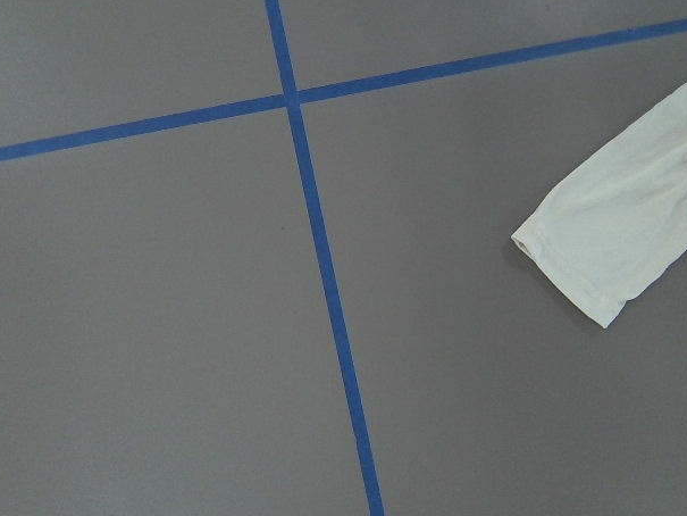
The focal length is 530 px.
In camera coordinates, the spot at x=211, y=76 has a depth of 0.387 meters.
In camera coordinates, the spot at x=233, y=132 has a depth of 0.386 meters.
The depth of the spot at x=311, y=201 is 0.388 meters.
